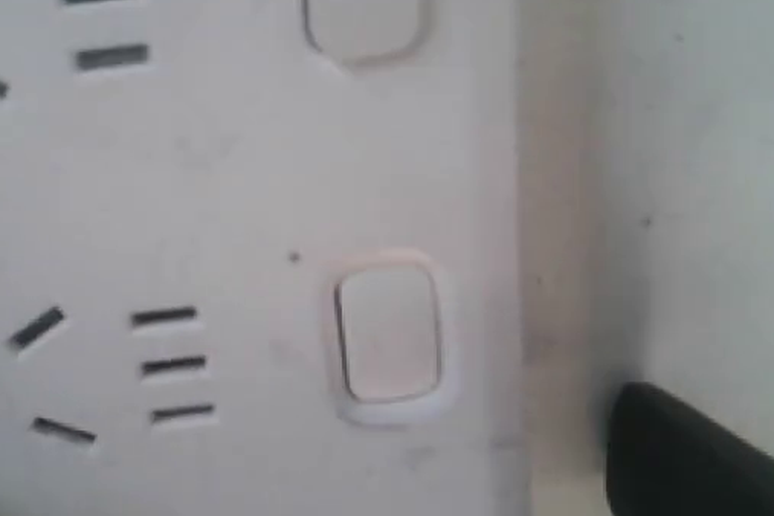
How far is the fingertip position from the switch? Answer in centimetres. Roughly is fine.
About 4 cm.
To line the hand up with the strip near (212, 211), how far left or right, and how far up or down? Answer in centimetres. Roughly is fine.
Slide 1 cm left and 5 cm up.
